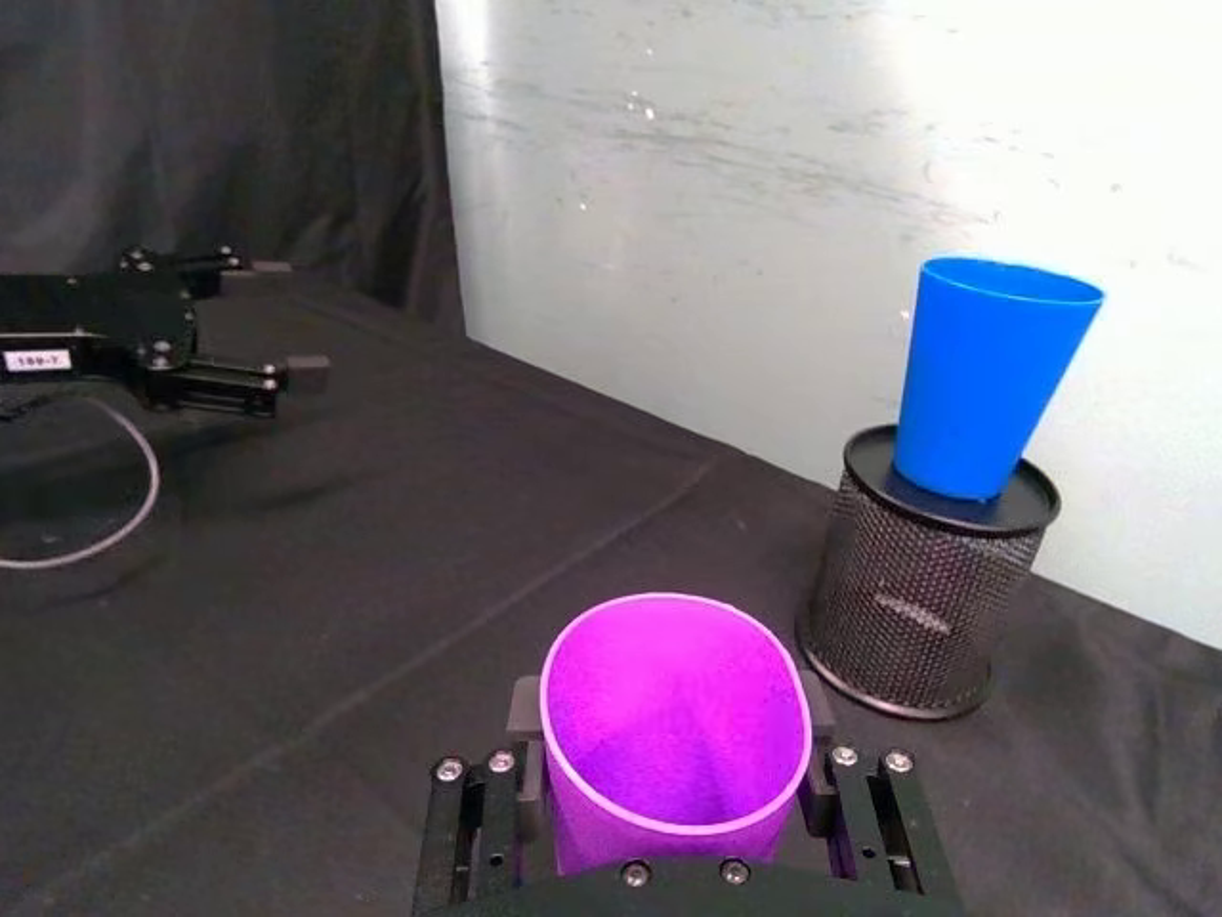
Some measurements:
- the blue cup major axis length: 9 centimetres
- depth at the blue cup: 26 centimetres
